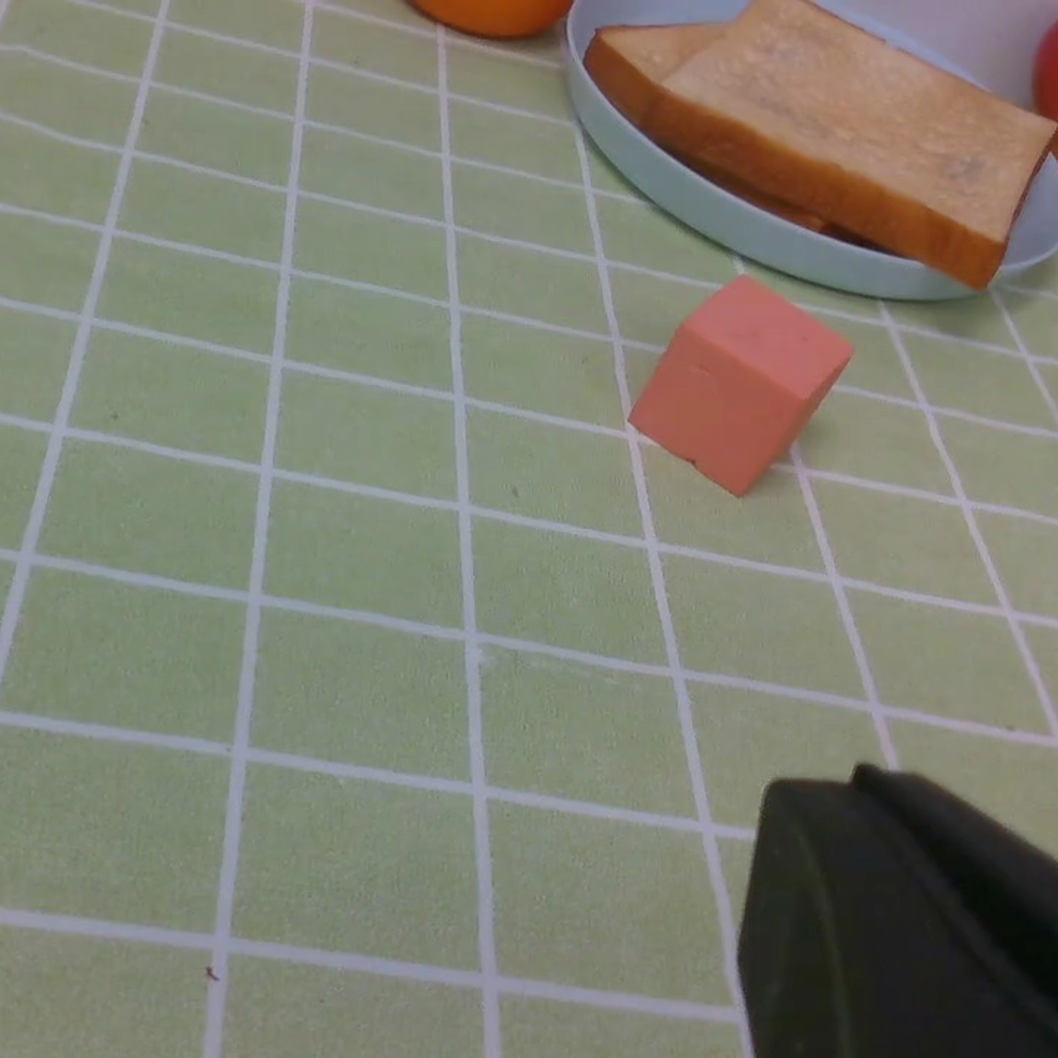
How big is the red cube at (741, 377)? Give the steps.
Physical size ~ 4.5 cm
Edge pixels: (686, 460), (790, 305)
Size in pixels = sqrt((790 - 686)**2 + (460 - 305)**2) = 187 px
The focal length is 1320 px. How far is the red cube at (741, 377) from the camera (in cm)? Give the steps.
Distance = focal length * physical size / size in pixels = 1320 * 4.5 / 187 = 31.8 cm
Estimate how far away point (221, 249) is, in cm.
34.9
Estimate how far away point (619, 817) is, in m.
0.249
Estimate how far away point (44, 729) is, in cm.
23.1
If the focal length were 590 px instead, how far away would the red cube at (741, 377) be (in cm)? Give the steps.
Distance = focal length * physical size / size in pixels = 590 * 4.5 / 187 = 14.2 cm
